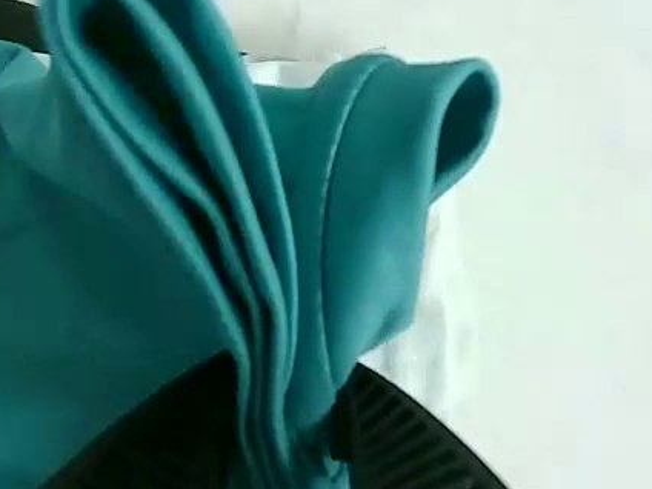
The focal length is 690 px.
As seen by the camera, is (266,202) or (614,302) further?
(614,302)

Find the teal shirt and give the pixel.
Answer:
(108, 256)

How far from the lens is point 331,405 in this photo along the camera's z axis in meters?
0.126

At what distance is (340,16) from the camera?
29.0cm

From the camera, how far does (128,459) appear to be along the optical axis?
0.100 metres

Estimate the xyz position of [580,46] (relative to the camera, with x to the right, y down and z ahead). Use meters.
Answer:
(0.120, -0.093, 0.334)

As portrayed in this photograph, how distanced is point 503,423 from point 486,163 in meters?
0.113

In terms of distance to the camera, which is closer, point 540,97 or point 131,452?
point 131,452

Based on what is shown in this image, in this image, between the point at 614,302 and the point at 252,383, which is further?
the point at 614,302

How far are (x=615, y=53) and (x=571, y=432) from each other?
0.182 metres

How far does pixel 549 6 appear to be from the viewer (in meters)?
0.330

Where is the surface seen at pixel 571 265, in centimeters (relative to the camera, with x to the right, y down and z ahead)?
(11.2, 1.0, 31.8)

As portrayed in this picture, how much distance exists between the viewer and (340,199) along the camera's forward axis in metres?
0.127

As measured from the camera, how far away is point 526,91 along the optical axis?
0.319 meters

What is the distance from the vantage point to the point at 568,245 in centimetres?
31.8

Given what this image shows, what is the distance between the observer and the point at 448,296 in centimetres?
29.0

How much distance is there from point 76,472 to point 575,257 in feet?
0.886

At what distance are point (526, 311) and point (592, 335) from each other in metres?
0.038
